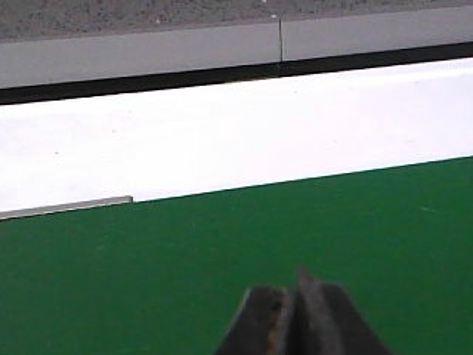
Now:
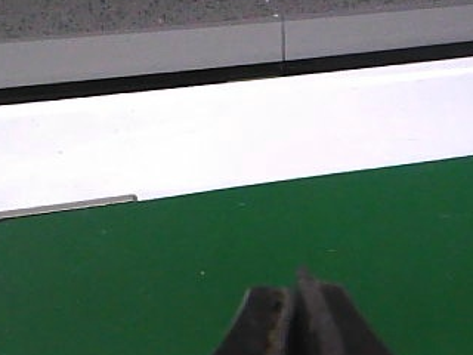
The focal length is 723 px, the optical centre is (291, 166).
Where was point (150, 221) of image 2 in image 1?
[147, 222]
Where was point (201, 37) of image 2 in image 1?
[199, 38]
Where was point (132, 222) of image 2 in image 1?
[129, 223]
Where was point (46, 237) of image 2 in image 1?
[42, 238]
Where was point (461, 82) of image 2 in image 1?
[459, 83]
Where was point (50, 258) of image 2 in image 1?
[46, 259]
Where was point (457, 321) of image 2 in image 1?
[454, 323]
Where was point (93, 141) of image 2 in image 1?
[90, 142]
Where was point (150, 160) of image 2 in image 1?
[147, 161]
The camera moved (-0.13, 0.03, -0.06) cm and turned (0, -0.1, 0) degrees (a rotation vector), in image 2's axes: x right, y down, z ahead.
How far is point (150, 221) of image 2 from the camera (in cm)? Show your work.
Same point in image 1: (147, 222)
Lens distortion: small
Corrected for the turn = (147, 222) rotated by (0, 0.1, 0) degrees = (148, 222)
Disparity in x = 148 - 150 = -2 px, too small to triangulate
Depth ≈ 37.3 cm
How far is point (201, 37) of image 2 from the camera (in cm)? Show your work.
Same point in image 1: (199, 38)
Lens distortion: small
Corrected for the turn = (199, 38) rotated by (0, 0.1, 0) degrees = (200, 38)
Disparity in x = 200 - 201 = -1 px, too small to triangulate
Depth ≈ 54.8 cm
